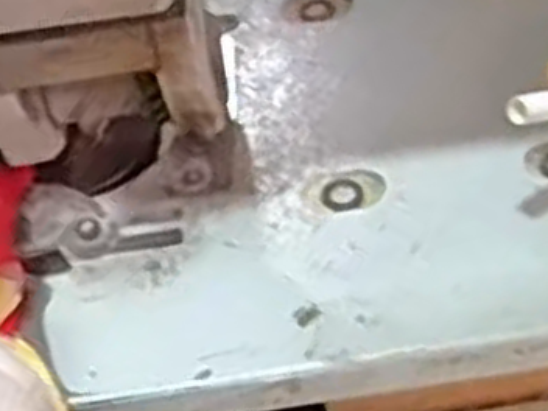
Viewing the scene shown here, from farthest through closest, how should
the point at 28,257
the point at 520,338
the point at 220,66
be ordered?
the point at 220,66
the point at 28,257
the point at 520,338

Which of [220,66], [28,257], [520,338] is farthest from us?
[220,66]

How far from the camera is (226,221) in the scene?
1.275ft

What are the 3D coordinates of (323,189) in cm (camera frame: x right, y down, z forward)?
(1.7, -0.6, 39.5)

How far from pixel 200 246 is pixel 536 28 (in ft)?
0.523

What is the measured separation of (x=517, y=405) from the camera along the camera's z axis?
1.263 ft

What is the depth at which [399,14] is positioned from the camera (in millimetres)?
452

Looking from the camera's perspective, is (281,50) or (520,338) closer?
(520,338)

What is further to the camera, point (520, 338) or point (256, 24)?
point (256, 24)

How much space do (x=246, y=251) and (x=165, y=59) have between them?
6.8cm

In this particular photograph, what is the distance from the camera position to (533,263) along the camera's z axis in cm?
35.9

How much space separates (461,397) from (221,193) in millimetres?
108

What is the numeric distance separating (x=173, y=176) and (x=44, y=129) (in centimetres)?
4.5

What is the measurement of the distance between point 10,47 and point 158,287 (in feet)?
0.283

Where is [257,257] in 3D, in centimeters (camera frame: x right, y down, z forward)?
(-0.5, 1.7, 37.7)

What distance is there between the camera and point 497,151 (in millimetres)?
395

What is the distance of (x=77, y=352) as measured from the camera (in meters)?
0.361

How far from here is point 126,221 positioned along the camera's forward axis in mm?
392

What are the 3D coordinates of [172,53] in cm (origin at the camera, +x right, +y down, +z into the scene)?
(-3.0, -4.5, 35.3)

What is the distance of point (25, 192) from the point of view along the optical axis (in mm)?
400

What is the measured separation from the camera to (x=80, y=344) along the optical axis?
1.190 feet

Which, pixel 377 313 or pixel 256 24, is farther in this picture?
pixel 256 24
